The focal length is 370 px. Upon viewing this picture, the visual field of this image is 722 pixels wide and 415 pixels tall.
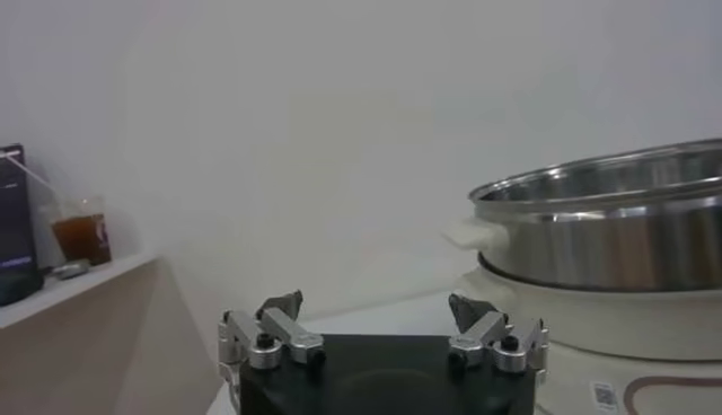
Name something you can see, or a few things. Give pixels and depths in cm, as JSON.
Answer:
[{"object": "steamer", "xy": [608, 237], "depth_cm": 27.5}]

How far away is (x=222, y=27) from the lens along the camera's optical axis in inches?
27.10

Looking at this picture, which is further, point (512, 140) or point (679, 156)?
point (512, 140)

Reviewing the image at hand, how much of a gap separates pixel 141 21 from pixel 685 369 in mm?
908

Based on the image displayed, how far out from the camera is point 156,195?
0.725 m

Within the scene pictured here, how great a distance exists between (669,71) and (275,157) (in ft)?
2.440

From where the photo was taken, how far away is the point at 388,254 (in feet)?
2.366

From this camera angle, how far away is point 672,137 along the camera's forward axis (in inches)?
27.12

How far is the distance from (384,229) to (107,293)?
0.572m

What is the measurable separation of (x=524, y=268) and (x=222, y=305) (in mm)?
607

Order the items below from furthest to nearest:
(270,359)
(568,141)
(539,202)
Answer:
(568,141) > (539,202) > (270,359)

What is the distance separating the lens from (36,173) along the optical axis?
727 millimetres

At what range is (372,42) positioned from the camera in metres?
0.684

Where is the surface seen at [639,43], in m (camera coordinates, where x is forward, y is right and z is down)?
(0.670, 0.506, -0.309)

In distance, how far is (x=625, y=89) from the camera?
680 mm

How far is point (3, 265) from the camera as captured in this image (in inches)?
27.07

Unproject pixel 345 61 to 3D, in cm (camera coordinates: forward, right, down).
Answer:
(68.8, -2.8, -28.2)

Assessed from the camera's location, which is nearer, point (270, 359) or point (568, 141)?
point (270, 359)
